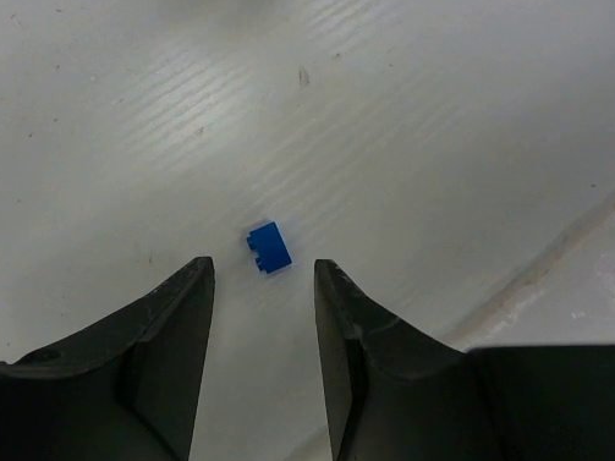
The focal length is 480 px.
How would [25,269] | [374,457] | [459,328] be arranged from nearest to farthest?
[374,457], [25,269], [459,328]

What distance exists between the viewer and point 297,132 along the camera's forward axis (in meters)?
0.175

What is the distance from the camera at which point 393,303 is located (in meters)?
0.179

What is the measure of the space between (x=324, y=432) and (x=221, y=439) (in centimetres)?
3.7

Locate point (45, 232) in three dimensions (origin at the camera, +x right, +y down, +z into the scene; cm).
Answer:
(-9.1, 0.1, 16.2)

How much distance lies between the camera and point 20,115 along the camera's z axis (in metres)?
0.161

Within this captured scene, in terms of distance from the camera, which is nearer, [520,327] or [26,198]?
[26,198]

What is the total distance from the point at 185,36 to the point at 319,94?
5.3cm

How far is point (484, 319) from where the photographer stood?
182 millimetres

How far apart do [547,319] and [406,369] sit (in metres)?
0.141

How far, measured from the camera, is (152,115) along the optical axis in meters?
0.167

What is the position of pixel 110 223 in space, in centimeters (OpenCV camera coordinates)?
(-6.9, -0.3, 16.5)

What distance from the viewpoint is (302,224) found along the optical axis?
0.174 metres

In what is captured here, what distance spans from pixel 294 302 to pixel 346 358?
0.305ft

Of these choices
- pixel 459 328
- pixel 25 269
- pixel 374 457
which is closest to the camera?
pixel 374 457

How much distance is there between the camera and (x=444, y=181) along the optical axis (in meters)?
0.182

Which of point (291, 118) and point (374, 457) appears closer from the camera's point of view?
point (374, 457)

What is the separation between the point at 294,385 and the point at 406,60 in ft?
0.419

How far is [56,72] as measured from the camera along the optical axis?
16.3 cm

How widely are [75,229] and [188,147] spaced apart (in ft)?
0.160

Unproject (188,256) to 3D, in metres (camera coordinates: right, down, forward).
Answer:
(-0.042, 0.009, 0.168)

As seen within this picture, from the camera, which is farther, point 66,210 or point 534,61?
point 534,61

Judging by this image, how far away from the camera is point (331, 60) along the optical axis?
17.7 centimetres
